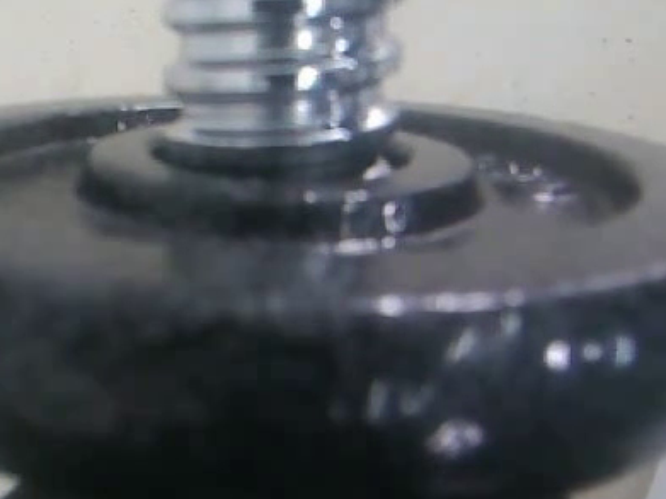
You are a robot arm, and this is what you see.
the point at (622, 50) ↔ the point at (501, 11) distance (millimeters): 30
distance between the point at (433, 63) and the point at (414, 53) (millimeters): 6
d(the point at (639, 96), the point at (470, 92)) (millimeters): 38
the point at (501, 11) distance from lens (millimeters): 214
